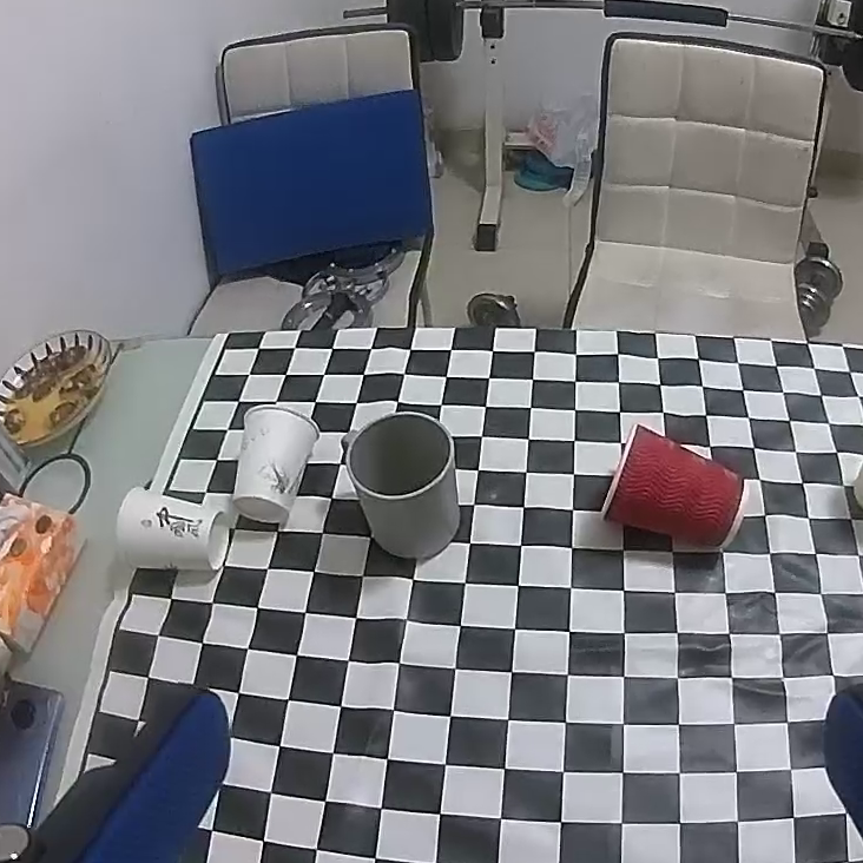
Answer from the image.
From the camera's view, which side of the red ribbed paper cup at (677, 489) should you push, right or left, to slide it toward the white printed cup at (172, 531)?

right

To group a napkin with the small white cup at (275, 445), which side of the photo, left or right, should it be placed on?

left

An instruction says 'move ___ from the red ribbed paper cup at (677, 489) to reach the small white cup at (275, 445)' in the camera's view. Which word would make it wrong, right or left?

right

